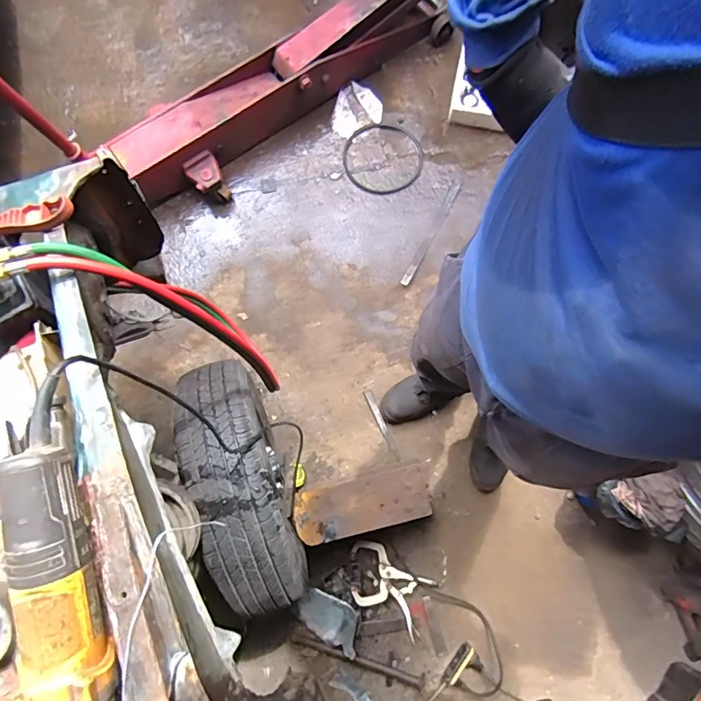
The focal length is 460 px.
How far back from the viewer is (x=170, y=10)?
73.02 inches

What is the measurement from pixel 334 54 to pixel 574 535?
1718 mm

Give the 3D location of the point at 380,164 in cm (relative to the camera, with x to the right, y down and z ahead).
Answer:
(10.8, -66.9, 166.9)

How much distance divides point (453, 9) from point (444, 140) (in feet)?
4.532

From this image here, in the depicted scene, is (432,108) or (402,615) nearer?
(402,615)

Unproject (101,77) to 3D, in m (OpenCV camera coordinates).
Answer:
(-0.936, -1.028, 1.744)

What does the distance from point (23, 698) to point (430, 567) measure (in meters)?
1.128

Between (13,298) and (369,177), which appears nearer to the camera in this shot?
(13,298)

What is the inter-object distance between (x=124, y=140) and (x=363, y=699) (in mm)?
1764

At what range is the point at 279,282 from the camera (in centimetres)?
153.4

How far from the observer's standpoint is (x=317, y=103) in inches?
67.19

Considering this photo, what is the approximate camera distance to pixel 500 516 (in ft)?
4.423

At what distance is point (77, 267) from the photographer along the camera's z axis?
1.674 ft

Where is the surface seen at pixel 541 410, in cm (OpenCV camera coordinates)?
(17.5, 5.5, 42.2)

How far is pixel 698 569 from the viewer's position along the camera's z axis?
1325 mm

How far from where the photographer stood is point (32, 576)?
1.202 ft

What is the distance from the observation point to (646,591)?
132.8cm

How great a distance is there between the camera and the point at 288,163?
5.471 ft

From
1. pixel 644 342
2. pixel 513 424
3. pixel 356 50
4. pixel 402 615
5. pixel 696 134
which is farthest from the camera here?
pixel 356 50

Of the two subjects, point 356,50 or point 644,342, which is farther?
point 356,50

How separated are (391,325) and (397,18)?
112.4 centimetres

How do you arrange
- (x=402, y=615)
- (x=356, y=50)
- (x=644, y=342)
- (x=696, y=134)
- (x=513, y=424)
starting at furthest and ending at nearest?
(x=356, y=50), (x=402, y=615), (x=513, y=424), (x=644, y=342), (x=696, y=134)

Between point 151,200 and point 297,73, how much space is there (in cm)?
65.1
